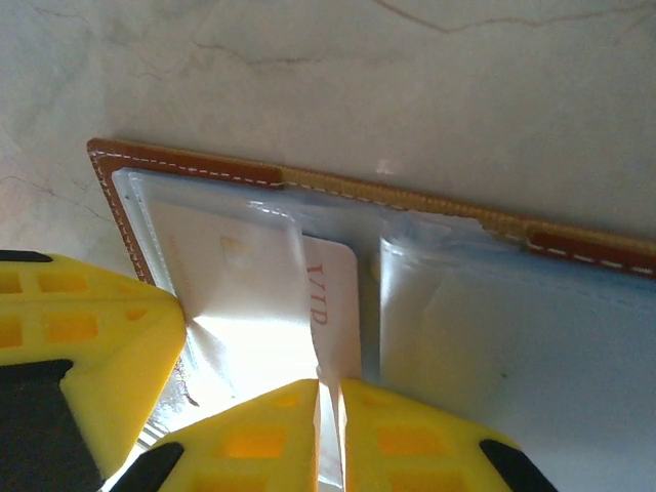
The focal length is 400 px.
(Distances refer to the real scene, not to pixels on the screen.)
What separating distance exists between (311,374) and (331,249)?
0.038 metres

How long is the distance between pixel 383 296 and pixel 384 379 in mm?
22

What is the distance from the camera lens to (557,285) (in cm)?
5.5

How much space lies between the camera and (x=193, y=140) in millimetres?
85

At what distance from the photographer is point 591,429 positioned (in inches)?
2.49

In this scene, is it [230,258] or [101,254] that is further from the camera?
[101,254]

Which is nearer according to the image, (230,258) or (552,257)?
(552,257)

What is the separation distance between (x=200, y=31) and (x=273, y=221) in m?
0.035

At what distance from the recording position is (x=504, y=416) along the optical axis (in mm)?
72

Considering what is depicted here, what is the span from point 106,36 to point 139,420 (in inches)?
3.35

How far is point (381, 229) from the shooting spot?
0.067 meters

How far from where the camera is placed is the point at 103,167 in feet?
0.342

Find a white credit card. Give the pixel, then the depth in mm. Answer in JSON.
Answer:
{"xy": [336, 297], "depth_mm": 77}

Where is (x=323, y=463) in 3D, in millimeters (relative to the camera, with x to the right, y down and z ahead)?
(0, 63, 116)

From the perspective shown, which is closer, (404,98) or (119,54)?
(404,98)

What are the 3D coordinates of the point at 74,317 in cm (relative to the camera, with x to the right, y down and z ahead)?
(-5.6, 1.6, 9.0)

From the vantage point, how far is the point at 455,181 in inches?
2.39

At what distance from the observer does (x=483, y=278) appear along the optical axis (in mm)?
60
